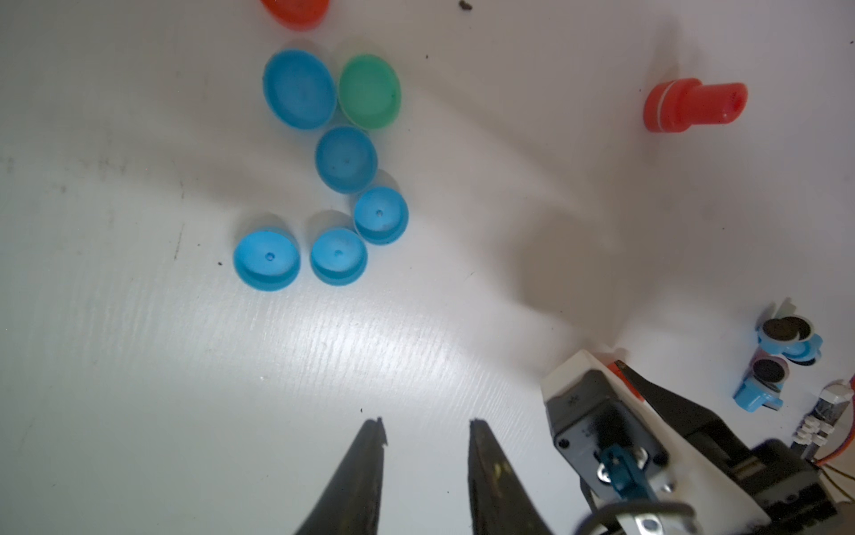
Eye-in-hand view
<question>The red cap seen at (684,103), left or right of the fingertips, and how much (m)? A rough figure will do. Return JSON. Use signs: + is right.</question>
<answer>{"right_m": 0.14}</answer>
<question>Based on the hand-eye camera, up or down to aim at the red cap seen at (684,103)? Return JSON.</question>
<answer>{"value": "up"}</answer>
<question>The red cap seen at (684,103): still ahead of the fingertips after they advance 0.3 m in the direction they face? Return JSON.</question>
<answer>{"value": false}</answer>
